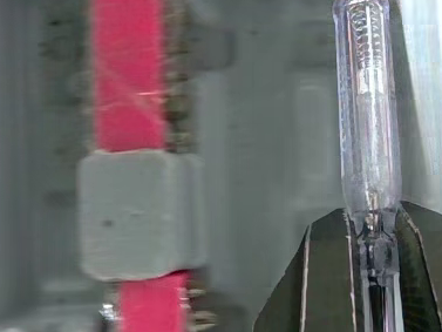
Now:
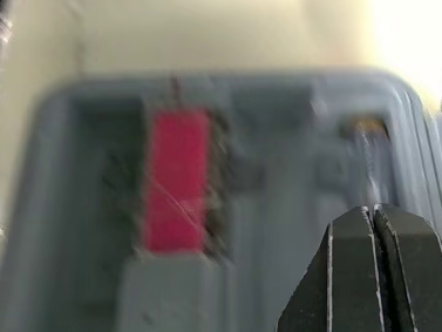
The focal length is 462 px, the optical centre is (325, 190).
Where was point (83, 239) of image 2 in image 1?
[30, 125]
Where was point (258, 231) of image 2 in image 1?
[228, 119]
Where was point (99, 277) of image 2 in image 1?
[54, 169]
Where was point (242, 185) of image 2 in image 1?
[207, 62]
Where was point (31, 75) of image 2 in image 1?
out of view
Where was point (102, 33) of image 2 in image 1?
out of view
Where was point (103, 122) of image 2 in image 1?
out of view
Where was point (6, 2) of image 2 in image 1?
out of view
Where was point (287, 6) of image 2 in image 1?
out of view
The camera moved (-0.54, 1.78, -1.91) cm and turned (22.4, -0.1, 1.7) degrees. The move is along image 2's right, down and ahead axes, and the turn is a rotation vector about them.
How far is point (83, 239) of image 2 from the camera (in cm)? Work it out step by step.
Match in image 1: (30, 125)
Lens distortion: small
Corrected for the turn = (30, 125) rotated by (-22.4, 0.1, -1.7) degrees = (24, 318)
Disparity in y = 318 - 239 = 79 px
Pixels from centre = 318 - 190 = 128 px
Depth = (focal length * move down - pixels from centre * move ahead) / disparity = (462 * 1.78 - 128 * (-1.91)) / 79 = (822.36 - (-244.48)) / 79 = 1066.84 / 79 = 13.5 cm
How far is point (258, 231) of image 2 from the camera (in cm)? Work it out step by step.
Match in image 1: (228, 119)
Lens distortion: small
Corrected for the turn = (228, 119) rotated by (-22.4, 0.1, -1.7) degrees = (228, 305)
Disparity in y = 305 - 231 = 74 px
Pixels from centre = 305 - 190 = 115 px
Depth = (focal length * move down - pixels from centre * move ahead) / disparity = (462 * 1.78 - 115 * (-1.91)) / 74 = (822.36 - (-219.65)) / 74 = 1042.01 / 74 = 14.1 cm
